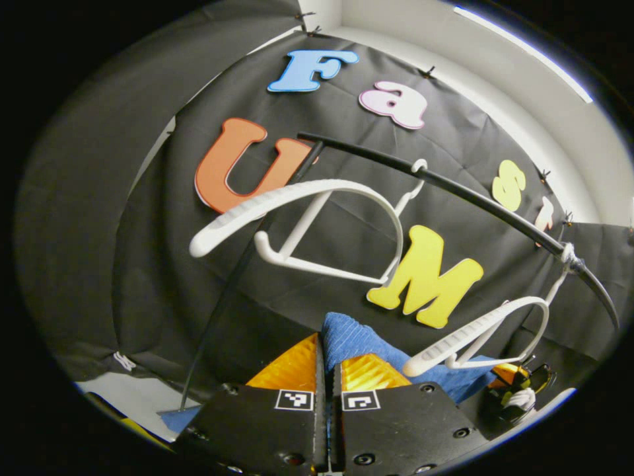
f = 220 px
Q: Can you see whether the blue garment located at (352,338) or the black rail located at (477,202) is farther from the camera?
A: black rail
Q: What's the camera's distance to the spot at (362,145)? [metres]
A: 0.520
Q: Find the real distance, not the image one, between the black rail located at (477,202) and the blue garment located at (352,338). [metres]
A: 0.206
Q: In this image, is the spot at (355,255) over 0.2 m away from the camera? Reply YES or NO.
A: YES
